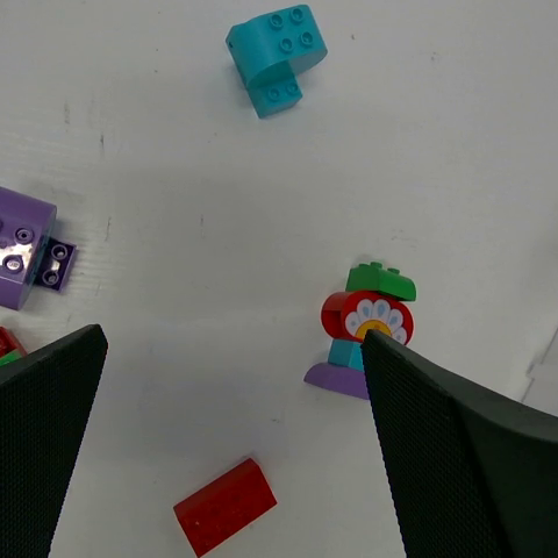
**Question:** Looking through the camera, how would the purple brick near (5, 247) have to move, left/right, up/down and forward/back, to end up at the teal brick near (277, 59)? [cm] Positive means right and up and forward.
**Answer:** 14.5, 12.4, 5.4

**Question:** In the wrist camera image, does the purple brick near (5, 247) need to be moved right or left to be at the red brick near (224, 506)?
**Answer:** right

